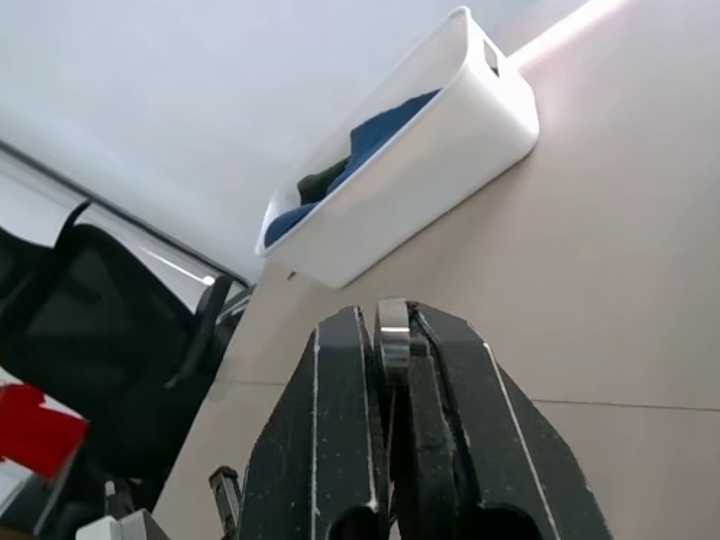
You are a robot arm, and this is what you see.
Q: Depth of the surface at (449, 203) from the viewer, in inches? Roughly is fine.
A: about 18 in
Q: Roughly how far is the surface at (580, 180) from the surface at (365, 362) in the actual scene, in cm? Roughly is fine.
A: about 34 cm
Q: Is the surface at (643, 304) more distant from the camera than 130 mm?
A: yep
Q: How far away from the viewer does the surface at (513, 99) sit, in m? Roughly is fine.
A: about 0.42 m
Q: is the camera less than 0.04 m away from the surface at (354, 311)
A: nope
